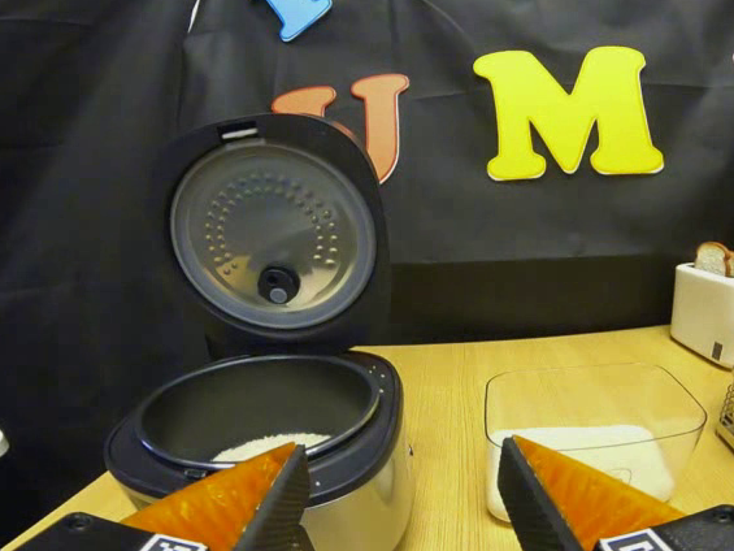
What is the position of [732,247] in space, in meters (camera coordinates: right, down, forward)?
(0.679, -0.061, 0.546)

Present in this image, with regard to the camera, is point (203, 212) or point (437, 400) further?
point (437, 400)

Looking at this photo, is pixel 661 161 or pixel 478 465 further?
pixel 661 161

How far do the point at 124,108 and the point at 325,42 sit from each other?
1.668 feet

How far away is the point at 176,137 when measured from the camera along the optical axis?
35.64 inches

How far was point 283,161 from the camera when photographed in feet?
1.058

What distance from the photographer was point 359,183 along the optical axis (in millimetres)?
322

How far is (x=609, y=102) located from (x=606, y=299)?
0.427 m

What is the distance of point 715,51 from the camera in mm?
458

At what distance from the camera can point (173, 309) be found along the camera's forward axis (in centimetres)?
91.6

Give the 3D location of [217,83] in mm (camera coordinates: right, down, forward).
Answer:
(-384, -536, 877)

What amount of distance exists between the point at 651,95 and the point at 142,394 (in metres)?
1.294

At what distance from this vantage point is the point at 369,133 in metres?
0.796

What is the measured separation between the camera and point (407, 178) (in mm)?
776

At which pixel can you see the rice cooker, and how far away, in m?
[364, 511], 0.201 m

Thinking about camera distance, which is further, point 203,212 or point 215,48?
point 215,48

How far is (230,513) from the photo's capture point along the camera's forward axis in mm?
91

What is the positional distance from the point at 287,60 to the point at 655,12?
0.827m

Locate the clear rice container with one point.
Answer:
(595,426)
